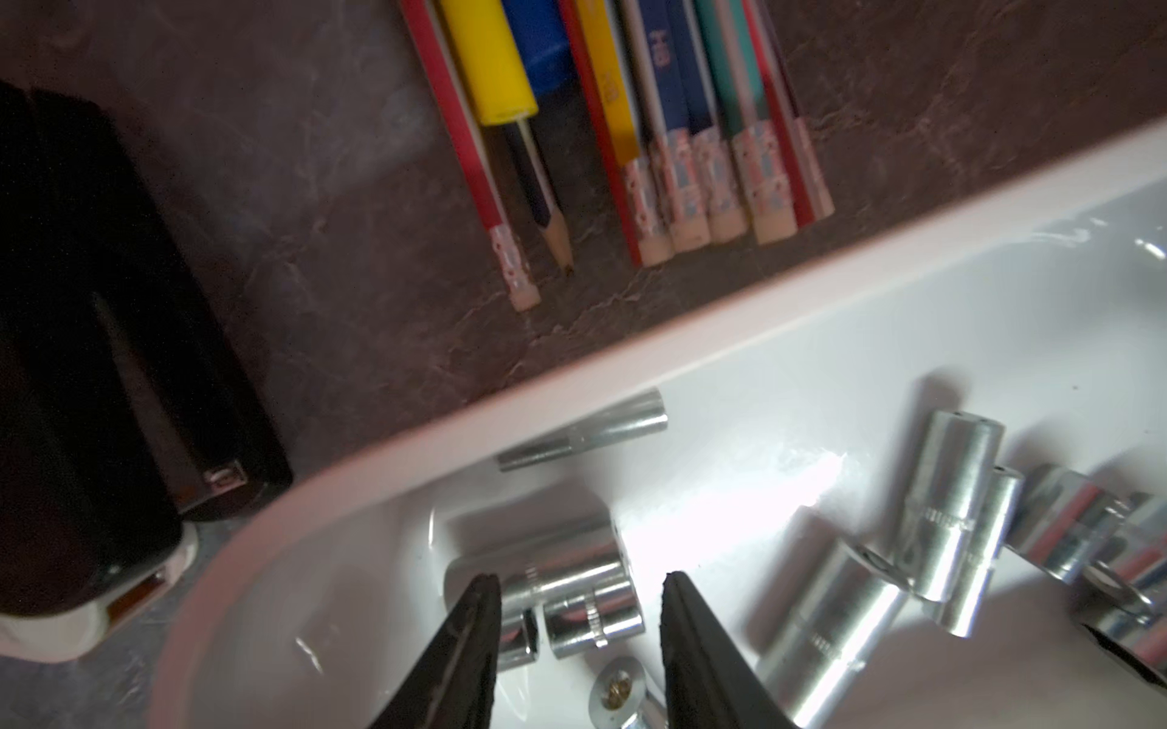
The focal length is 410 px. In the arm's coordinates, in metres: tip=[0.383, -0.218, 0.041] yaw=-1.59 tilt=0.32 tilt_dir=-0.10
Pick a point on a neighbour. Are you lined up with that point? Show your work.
Neighbour: at (569, 574)
Going straight down, the gripper lands at: (578, 560)
Gap right in the picture ≈ -0.002 m
Gap up in the picture ≈ -0.003 m
Picture right, in the arm's axes = (cos(yaw), sin(yaw)) = (cos(-1.59), sin(-1.59)) = (-0.019, -1.000)
Picture up, in the arm's axes = (-sin(yaw), cos(yaw)) = (1.000, -0.019)
Move = gap right × picture right + gap up × picture up = -0.002 × (-0.019, -1.000) + (-0.003) × (1.000, -0.019) = (-0.003, 0.002) m
Target = tip + move = (0.383, -0.218) + (-0.003, 0.002) = (0.380, -0.216) m
Distance to move = √((-0.003)² + 0.002²) = 0.004 m
Lined up (within 0.02 m)? 0.004 < 0.02, so yes
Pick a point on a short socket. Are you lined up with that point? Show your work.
Short socket: at (594, 622)
Going straight down, the gripper lands at: (578, 560)
Gap right in the picture ≈ 0.004 m
Gap up in the picture ≈ -0.016 m
Picture right, in the arm's axes = (cos(yaw), sin(yaw)) = (cos(-1.59), sin(-1.59)) = (-0.019, -1.000)
Picture up, in the arm's axes = (-sin(yaw), cos(yaw)) = (1.000, -0.019)
Move = gap right × picture right + gap up × picture up = 0.004 × (-0.019, -1.000) + (-0.016) × (1.000, -0.019) = (-0.016, -0.004) m
Target = tip + move = (0.383, -0.218) + (-0.016, -0.004) = (0.367, -0.222) m
Distance to move = √((-0.016)² + (-0.004)²) = 0.016 m
Lined up (within 0.02 m)? 0.016 < 0.02, so yes
